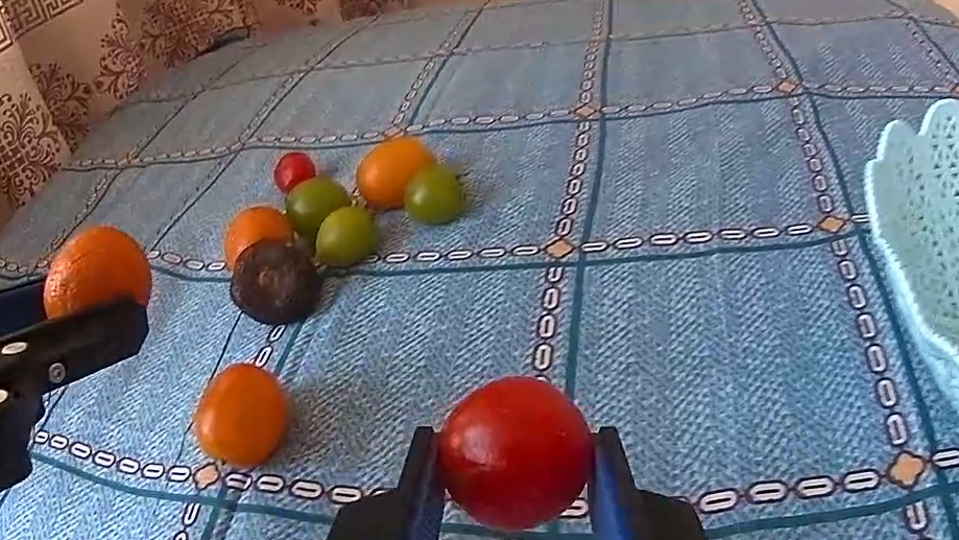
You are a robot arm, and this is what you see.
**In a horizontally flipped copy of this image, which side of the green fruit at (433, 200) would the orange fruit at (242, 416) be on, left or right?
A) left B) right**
B

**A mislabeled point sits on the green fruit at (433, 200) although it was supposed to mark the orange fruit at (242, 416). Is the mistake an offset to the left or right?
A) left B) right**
B

